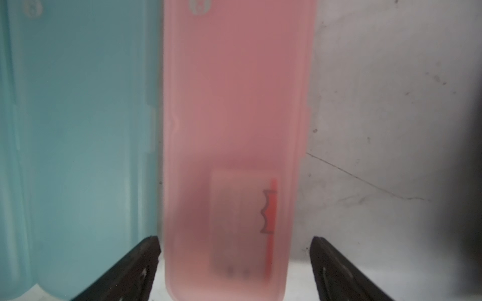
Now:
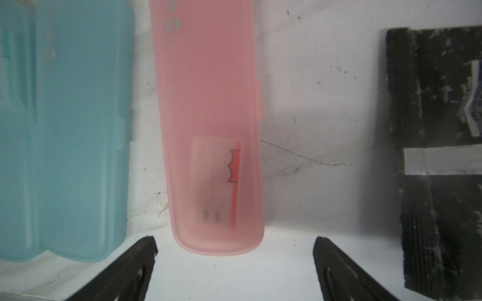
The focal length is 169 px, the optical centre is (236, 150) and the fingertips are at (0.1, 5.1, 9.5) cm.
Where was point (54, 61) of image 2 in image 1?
[41, 22]
